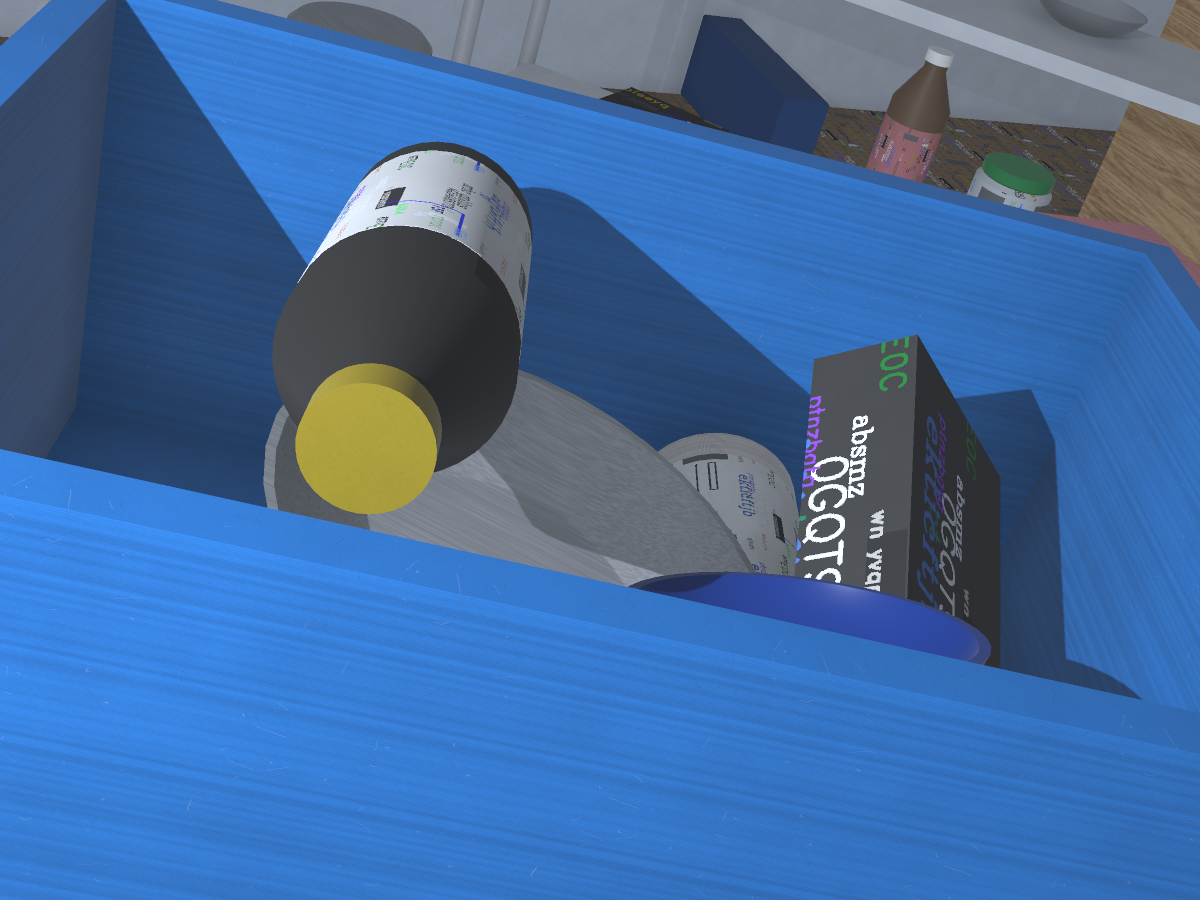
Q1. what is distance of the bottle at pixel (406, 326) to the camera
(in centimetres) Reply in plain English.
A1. Seen from the camera, the bottle at pixel (406, 326) lies at a depth of 35.6 cm.

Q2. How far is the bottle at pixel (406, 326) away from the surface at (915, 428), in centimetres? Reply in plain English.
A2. Measured point to point, the bottle at pixel (406, 326) and the surface at (915, 428) are 19.2 cm apart.

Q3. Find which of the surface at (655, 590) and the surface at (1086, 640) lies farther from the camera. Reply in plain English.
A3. Between the surface at (655, 590) and the surface at (1086, 640), the one lying at greater depth is the surface at (1086, 640).

